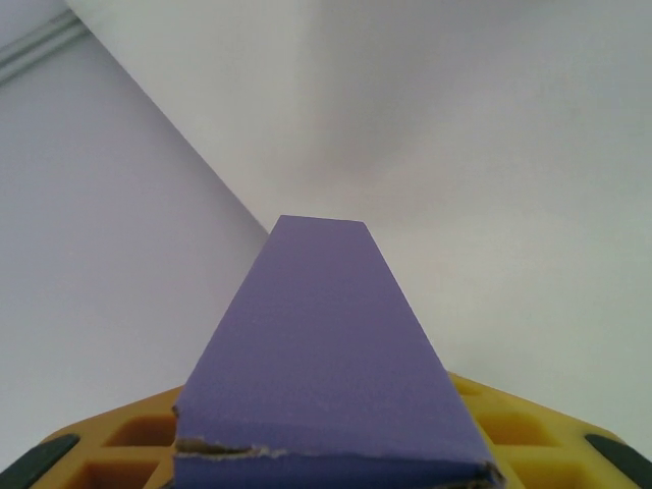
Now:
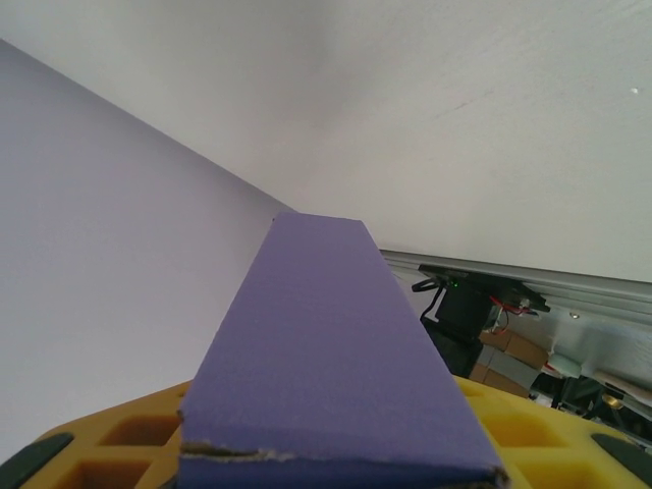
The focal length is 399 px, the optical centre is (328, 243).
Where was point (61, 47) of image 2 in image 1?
[160, 74]
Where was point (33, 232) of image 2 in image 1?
[55, 218]
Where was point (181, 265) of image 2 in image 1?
[179, 294]
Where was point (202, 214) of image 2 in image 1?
[216, 253]
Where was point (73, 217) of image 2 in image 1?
[98, 216]
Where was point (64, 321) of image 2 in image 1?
[45, 311]
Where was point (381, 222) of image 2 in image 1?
hidden
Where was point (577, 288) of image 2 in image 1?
hidden
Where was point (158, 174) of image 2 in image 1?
[191, 204]
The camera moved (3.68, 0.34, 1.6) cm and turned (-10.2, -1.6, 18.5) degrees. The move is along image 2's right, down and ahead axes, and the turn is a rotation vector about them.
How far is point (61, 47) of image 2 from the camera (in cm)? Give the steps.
In image 1: (160, 74)
Lens distortion: small
Without the rotation = (160, 74) rotated by (10.2, 1.6, -18.5) degrees = (100, 55)
Disparity in x = 100 - 61 = 39 px
Pixels from centre = 100 - 328 = -228 px
Depth = (focal length * move right - pixels from centre * move ahead) / disparity = (399 * 3.68 - (-228) * 1.6) / 39 = (1468.32 - (-364.8)) / 39 = 1833.12 / 39 = 47.0 cm
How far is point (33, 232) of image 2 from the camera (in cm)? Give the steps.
In image 1: (55, 218)
Lens distortion: small
Without the rotation = (55, 218) rotated by (10.2, 1.6, -18.5) degrees = (64, 234)
Disparity in x = 64 - 33 = 31 px
Pixels from centre = 64 - 328 = -264 px
Depth = (focal length * move right - pixels from centre * move ahead) / disparity = (399 * 3.68 - (-264) * 1.6) / 31 = (1468.32 - (-422.4)) / 31 = 1890.72 / 31 = 61.0 cm
